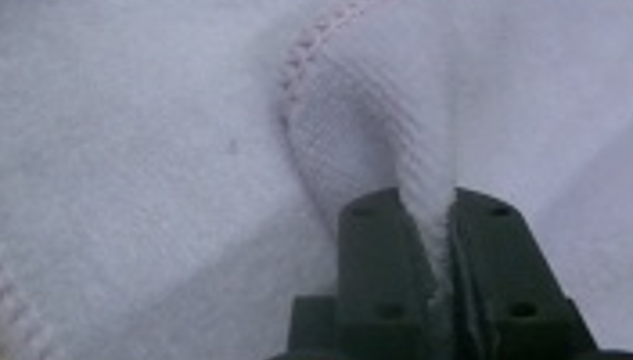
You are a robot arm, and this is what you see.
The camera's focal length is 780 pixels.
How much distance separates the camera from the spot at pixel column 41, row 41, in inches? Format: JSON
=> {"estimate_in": 4.3}
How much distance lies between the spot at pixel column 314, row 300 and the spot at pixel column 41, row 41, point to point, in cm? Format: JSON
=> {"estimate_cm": 5.5}
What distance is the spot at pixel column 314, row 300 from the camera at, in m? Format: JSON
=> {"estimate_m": 0.087}
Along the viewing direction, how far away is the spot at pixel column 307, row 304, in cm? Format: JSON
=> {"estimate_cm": 8.7}
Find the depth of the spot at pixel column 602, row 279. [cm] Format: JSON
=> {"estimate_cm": 11.7}
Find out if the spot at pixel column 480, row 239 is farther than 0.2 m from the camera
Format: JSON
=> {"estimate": false}
